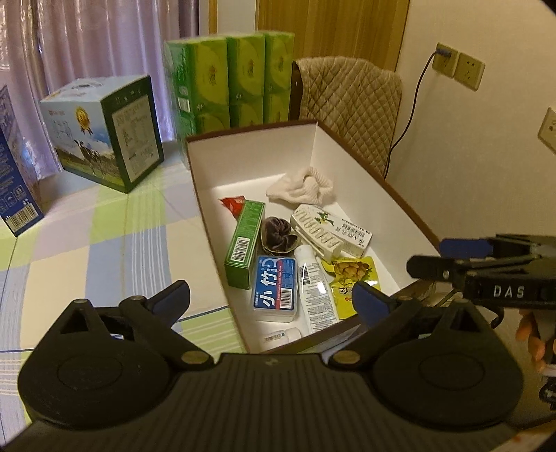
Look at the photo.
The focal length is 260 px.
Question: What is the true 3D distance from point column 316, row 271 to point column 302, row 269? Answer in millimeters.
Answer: approx 19 millimeters

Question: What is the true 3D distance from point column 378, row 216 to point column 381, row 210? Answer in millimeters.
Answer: approx 13 millimeters

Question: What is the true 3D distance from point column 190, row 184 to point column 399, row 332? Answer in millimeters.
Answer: approx 477 millimeters

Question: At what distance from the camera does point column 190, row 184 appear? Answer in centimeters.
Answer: 49.0 centimeters or so.

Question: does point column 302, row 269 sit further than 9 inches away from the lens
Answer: Yes.

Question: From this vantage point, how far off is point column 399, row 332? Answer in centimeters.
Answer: About 7.0 centimeters.

